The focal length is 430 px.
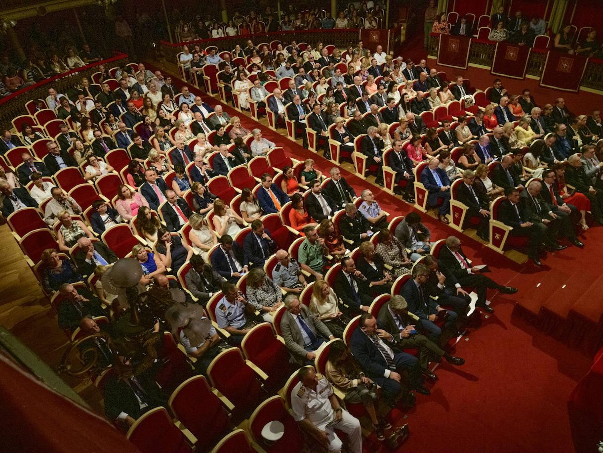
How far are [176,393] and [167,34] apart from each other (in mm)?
13955

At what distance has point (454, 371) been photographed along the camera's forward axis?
13.9 feet

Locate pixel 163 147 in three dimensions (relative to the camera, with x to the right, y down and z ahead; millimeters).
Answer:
(-2299, -1322, 7215)

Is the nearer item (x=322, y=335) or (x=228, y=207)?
(x=322, y=335)

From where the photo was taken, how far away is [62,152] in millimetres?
6880

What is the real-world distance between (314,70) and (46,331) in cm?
756

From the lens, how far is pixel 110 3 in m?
12.2

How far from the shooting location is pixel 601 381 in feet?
11.8

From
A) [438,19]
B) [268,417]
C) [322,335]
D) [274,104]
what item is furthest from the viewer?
[438,19]

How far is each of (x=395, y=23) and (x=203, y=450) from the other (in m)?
12.8

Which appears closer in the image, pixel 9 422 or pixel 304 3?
pixel 9 422

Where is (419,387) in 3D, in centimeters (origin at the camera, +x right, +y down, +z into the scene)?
(107, 146, 393)

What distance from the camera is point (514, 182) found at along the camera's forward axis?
6.22 metres

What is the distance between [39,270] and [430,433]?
13.9 ft

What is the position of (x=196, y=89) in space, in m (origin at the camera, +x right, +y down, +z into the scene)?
(-2.65, -3.47, 10.96)

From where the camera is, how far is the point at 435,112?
8.18 metres

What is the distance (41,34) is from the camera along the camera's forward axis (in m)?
12.3

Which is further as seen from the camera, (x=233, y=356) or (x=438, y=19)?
(x=438, y=19)

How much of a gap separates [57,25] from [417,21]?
36.6 feet

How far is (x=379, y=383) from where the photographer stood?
12.5 ft

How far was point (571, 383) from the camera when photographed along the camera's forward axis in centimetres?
409

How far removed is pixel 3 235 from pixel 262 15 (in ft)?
35.9

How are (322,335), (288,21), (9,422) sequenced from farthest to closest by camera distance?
(288,21), (322,335), (9,422)
